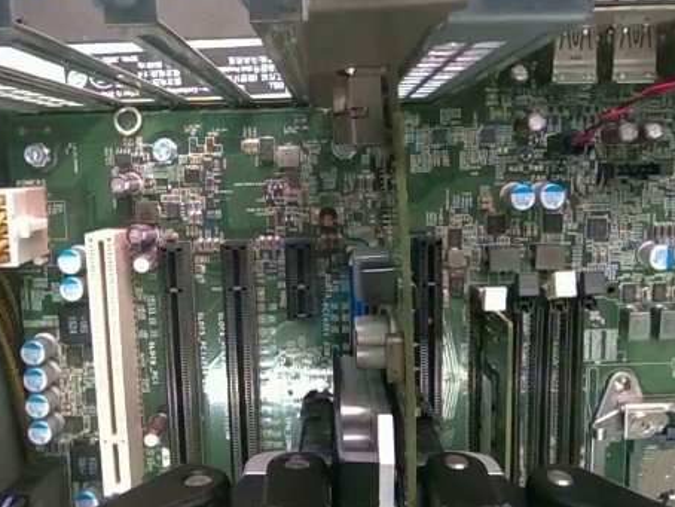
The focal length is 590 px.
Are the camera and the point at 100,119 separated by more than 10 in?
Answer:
Nope.
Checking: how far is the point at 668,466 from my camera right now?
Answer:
About 8.0 in.
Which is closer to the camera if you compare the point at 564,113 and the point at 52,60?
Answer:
The point at 52,60.
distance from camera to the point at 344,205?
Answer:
About 7.5 in.
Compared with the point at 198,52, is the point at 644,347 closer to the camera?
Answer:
Nope.
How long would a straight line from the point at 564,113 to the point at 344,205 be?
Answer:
About 3.0 in.
